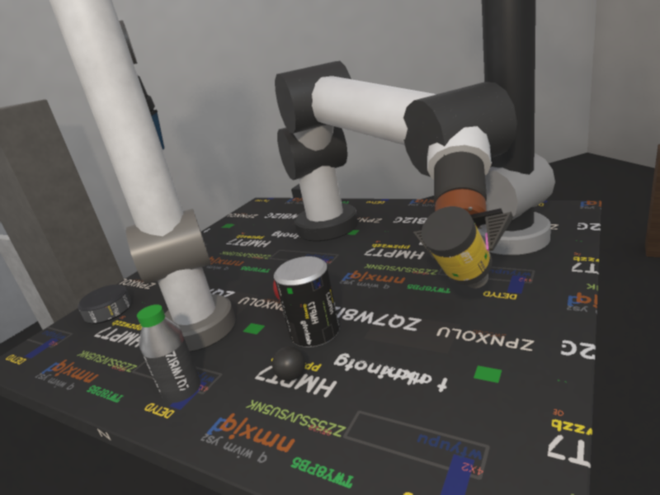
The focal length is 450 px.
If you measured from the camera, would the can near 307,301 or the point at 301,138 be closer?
the can near 307,301
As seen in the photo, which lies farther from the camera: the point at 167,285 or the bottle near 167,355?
the point at 167,285
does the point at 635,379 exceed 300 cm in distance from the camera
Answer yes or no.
no
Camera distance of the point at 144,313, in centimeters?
55.5 cm
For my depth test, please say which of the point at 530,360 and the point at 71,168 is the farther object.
the point at 71,168
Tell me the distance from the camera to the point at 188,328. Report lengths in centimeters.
67.4 cm
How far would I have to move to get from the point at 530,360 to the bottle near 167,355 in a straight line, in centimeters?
43.8 cm
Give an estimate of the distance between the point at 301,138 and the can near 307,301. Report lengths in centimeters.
38.9 cm
